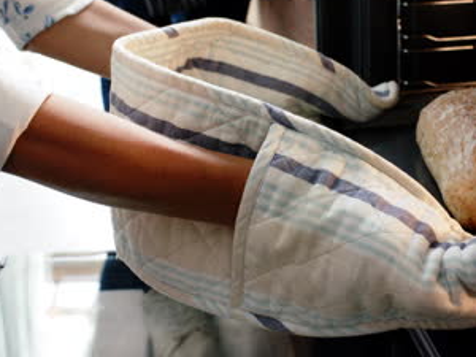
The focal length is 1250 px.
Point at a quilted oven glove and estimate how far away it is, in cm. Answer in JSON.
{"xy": [295, 194], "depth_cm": 114.2}
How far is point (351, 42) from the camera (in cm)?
177.5
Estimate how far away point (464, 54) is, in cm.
176.4
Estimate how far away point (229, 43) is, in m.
1.525
